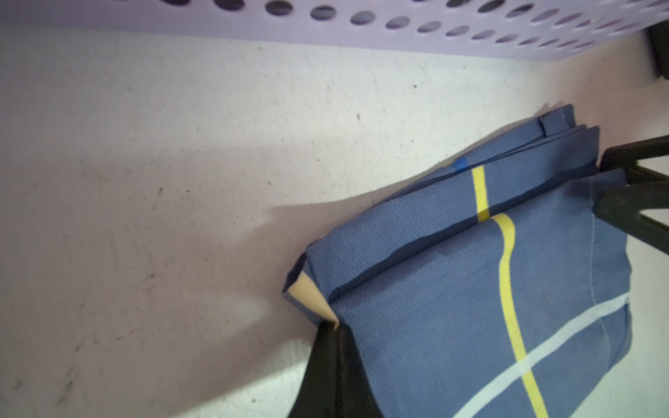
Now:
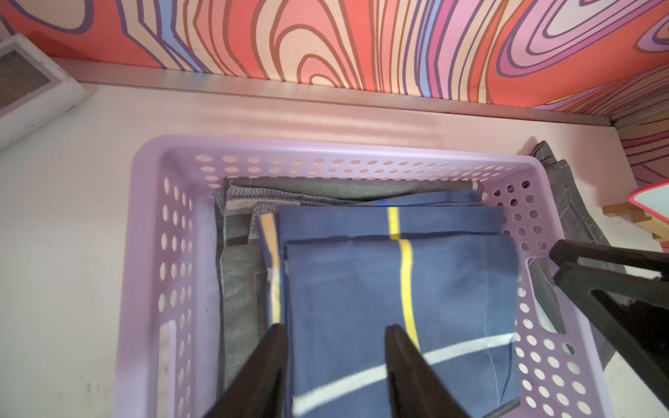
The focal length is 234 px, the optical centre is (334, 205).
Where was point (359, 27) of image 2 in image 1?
out of view
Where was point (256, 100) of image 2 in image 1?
out of view
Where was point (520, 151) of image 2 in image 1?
out of view
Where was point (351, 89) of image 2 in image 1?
out of view
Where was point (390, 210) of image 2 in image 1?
moved
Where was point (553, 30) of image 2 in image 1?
out of view
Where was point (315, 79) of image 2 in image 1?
out of view
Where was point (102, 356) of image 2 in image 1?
out of view
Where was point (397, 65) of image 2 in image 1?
out of view
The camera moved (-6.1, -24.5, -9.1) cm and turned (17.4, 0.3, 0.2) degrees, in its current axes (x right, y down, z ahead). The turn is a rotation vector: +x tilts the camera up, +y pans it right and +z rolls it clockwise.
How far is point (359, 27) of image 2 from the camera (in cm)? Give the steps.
Match in image 1: out of view, so can't triangulate
Estimated depth ≈ 23.1 cm
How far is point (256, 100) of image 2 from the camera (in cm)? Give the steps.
Match in image 1: out of view, so can't triangulate
Estimated depth ≈ 24.3 cm
